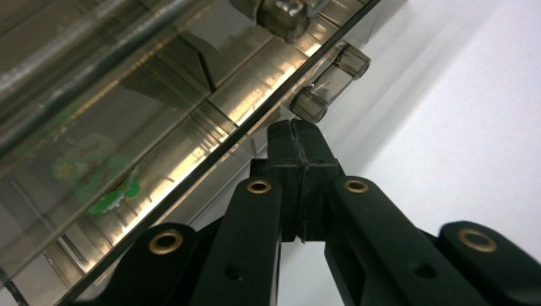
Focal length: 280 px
The distance from the camera to point (x=465, y=37) is 172 millimetres.
Between point (x=223, y=50) and point (x=364, y=138), the one that lies farther from the camera is point (x=364, y=138).
Seen from the camera, of point (x=481, y=43) and point (x=294, y=282) the further one is point (x=481, y=43).
A straight line from point (x=465, y=37) to point (x=364, y=138) would be 97 millimetres long.
The estimated depth of point (x=507, y=93) from the camera is 159 millimetres.
As far as I can tell, point (x=468, y=129) is 153 millimetres from the camera.
